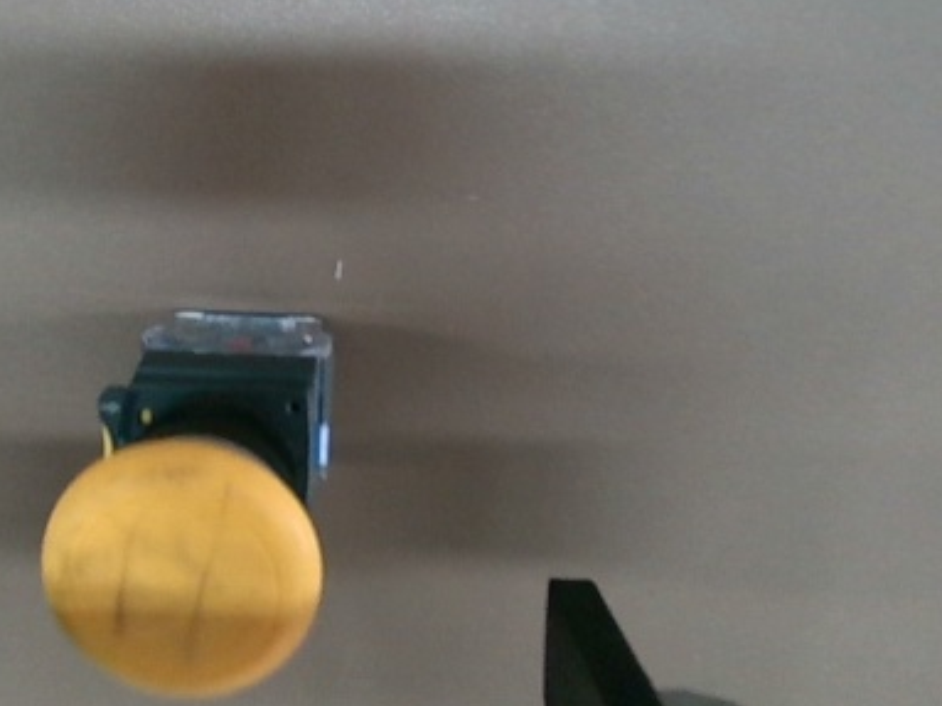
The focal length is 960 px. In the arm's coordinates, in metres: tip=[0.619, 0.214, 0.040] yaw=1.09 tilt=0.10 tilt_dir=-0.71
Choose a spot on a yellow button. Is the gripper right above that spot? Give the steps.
Yellow button: at (185, 569)
Spot straight below the gripper: (290, 492)
Error right in the image ≈ -0.009 m
Error up in the image ≈ 0.027 m (measured in the arm's xy plane; from this camera angle, the point appears below the landing spot)
Image right, in the arm's axes = (cos(yaw), sin(yaw)) = (cos(1.09), sin(1.09)) = (0.462, 0.887)
Image up, in the arm's axes = (-sin(yaw), cos(yaw)) = (-0.887, 0.462)
Move = error right × image right + error up × image up = -0.009 × (0.462, 0.887) + 0.027 × (-0.887, 0.462) = (-0.028, 0.004) m
New position = tip + move = (0.619, 0.214) + (-0.028, 0.004) = (0.591, 0.218) m
Distance to move = √((-0.028)² + 0.004²) = 0.028 m
Lined up (within 0.02 m)? 0.028 ≥ 0.02, so no
